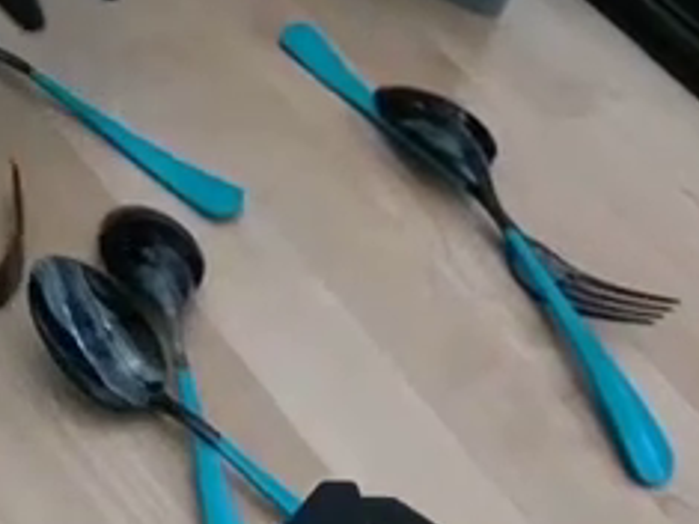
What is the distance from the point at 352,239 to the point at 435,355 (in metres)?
0.056

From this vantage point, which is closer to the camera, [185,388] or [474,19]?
[185,388]

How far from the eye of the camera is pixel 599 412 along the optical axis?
351 millimetres

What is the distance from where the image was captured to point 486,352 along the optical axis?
1.155ft

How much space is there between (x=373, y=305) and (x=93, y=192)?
0.108 m

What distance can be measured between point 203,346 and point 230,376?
0.046 ft

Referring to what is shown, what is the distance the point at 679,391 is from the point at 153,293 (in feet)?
0.657

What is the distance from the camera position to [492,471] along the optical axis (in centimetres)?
32.0

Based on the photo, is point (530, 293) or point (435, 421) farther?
point (530, 293)

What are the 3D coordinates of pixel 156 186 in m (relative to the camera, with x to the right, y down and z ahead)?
(-0.072, -0.028, 0.355)

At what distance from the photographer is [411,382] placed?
334mm

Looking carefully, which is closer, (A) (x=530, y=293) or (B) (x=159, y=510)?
(B) (x=159, y=510)

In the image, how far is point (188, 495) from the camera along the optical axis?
0.280 m

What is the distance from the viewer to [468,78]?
1.488 feet

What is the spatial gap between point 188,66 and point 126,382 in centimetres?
16.6

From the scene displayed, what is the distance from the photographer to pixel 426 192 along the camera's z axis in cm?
39.7

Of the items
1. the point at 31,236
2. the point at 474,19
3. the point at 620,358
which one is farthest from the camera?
the point at 474,19

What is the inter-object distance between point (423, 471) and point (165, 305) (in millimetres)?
99

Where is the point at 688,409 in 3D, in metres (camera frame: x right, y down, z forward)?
(0.125, 0.055, 0.365)

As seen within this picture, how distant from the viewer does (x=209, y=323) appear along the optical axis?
323 millimetres

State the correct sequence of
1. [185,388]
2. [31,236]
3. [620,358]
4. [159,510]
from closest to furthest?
[159,510] → [185,388] → [31,236] → [620,358]

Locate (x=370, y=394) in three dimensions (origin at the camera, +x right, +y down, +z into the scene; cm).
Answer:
(0.6, 4.5, 32.4)

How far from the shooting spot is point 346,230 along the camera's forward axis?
0.370 meters
